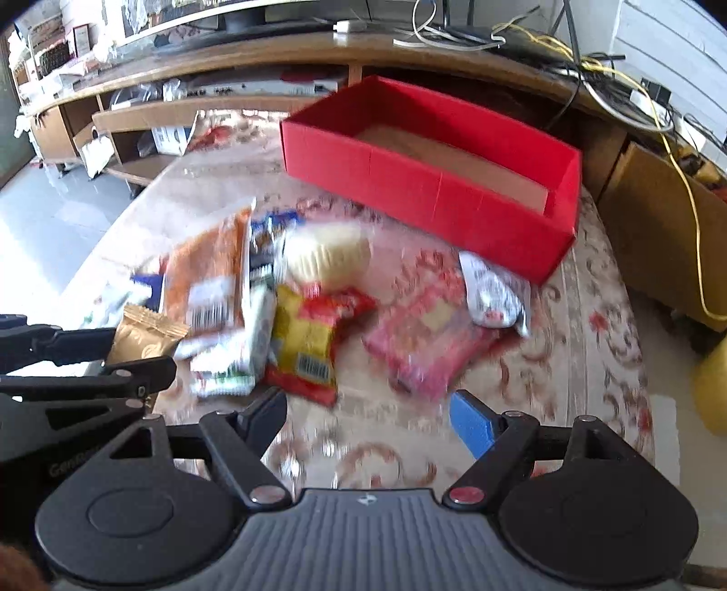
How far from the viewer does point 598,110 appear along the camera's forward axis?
0.321 m

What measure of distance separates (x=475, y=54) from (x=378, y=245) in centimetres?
35.5

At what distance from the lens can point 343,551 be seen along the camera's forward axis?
0.043m

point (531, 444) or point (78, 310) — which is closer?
point (531, 444)

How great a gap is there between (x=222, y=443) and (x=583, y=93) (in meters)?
0.524

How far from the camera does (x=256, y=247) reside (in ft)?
0.788

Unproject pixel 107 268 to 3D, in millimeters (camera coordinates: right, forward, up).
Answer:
(-269, 272, 49)

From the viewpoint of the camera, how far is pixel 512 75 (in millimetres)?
327

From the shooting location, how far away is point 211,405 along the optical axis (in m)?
0.208

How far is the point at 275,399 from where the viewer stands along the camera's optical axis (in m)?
0.117

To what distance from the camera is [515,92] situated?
445 millimetres

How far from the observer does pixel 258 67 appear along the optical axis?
47.7cm

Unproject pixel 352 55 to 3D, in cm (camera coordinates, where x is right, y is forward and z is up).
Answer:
(-1.9, 34.9, 34.3)

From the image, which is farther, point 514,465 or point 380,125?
point 380,125

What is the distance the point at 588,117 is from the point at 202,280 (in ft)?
2.169

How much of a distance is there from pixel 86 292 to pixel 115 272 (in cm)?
4.0

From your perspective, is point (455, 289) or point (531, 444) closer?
point (531, 444)
